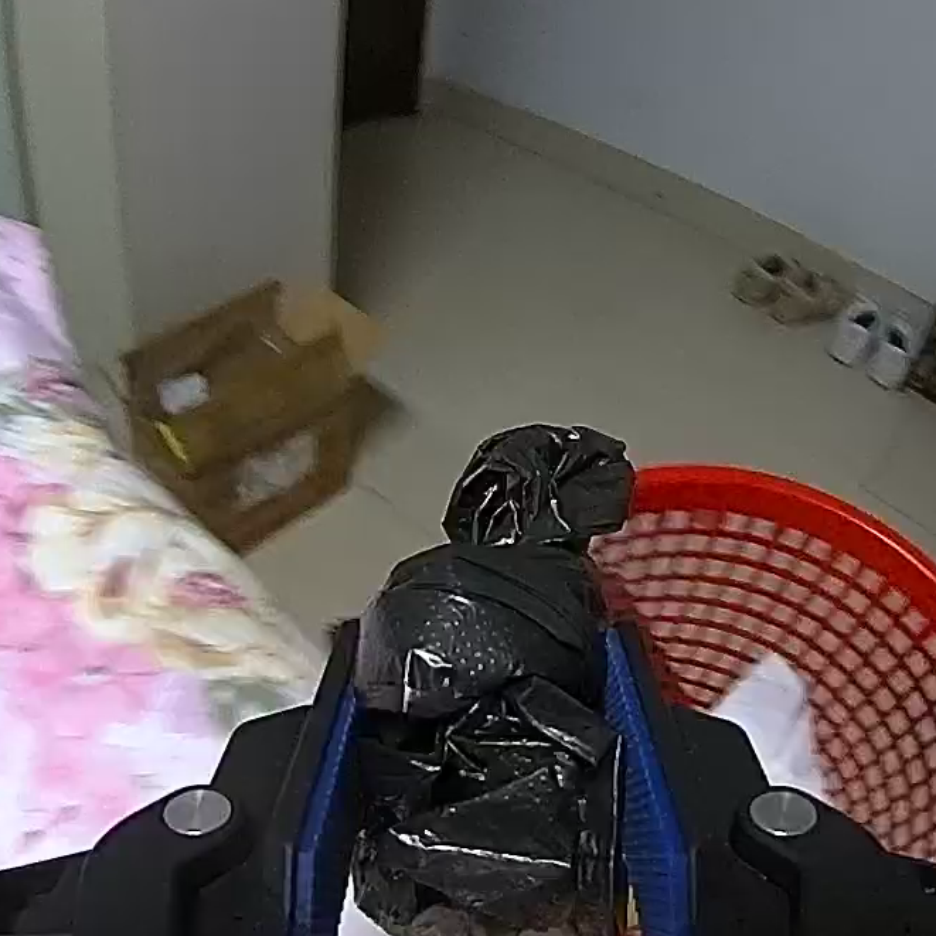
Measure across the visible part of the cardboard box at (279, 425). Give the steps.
Actual size ~ 29.4 cm
Edge pixels: (206, 313), (327, 497)
Size in the image = sqrt((327 - 206)**2 + (497 - 313)**2) = 220 px
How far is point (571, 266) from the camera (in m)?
1.773
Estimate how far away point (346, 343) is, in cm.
110.2
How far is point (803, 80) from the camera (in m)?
1.682
